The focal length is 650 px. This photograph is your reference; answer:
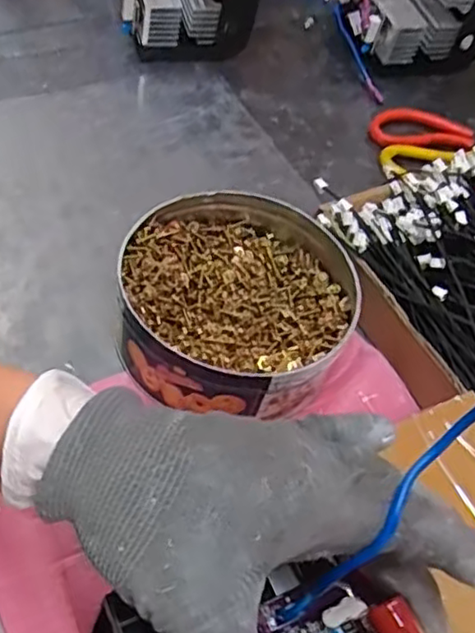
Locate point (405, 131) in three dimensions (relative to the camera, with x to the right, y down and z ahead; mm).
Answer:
(149, -165, 597)

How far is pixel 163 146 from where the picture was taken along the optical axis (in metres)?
0.55

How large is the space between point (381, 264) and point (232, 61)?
11.67 inches

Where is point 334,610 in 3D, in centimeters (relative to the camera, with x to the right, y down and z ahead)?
(3.7, 11.3, 25.4)

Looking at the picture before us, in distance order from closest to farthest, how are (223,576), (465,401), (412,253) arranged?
(223,576), (465,401), (412,253)

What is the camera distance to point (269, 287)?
43.8 cm

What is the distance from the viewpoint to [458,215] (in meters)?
0.47

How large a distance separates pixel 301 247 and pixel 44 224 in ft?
0.62

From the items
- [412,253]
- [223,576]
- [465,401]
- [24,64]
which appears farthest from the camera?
[24,64]

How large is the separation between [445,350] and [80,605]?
275 millimetres

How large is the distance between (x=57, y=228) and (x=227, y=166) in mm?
155

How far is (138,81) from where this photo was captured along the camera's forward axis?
1.994 feet

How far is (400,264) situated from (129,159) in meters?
0.24

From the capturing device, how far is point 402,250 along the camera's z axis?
0.47m

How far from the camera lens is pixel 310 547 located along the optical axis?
21.3 cm

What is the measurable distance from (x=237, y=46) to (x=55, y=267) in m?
0.31

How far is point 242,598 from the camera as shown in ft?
0.68

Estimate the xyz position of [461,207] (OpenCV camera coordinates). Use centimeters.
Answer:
(15.5, -7.6, 47.1)

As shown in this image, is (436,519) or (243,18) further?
(243,18)

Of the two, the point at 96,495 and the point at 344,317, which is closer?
the point at 96,495

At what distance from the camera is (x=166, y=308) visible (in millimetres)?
398

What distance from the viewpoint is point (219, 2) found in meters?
0.58
